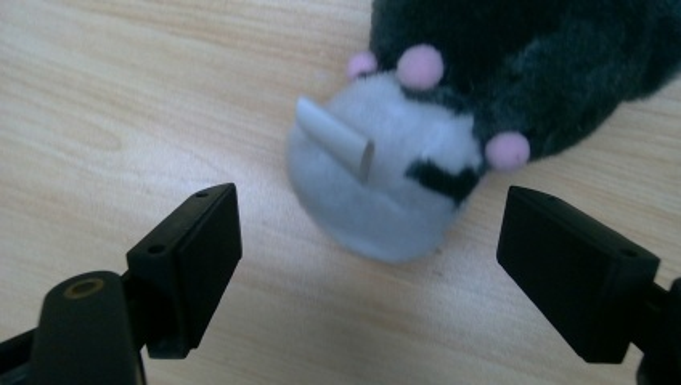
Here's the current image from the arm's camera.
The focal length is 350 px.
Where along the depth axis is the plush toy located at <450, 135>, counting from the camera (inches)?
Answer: 3 in
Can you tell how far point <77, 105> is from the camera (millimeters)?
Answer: 141 mm
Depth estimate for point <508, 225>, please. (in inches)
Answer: 4 in
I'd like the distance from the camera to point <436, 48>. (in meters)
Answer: 0.08 m
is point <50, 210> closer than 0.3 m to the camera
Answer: yes
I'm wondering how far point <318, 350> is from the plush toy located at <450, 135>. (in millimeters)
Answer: 111 mm
